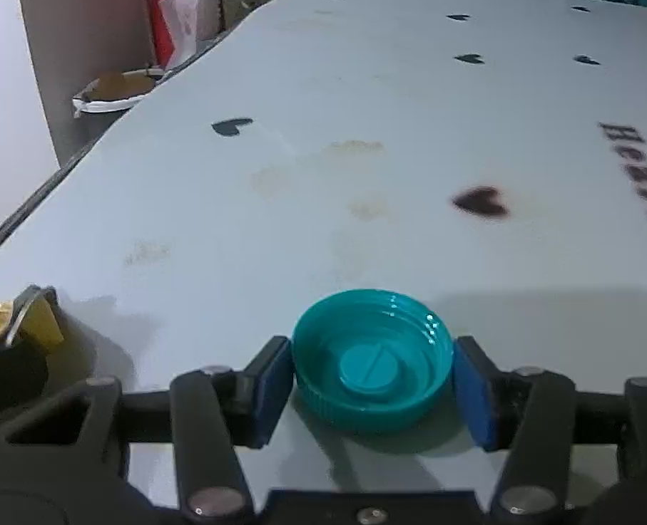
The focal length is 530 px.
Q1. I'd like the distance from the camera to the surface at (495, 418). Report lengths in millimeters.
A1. 99

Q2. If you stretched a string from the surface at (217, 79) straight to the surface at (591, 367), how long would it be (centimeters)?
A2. 36.4

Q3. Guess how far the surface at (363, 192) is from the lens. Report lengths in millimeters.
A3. 268

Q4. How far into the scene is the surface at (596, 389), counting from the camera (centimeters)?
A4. 16.2

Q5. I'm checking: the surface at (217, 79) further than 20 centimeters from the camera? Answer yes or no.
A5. Yes

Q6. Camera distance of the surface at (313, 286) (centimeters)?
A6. 21.5

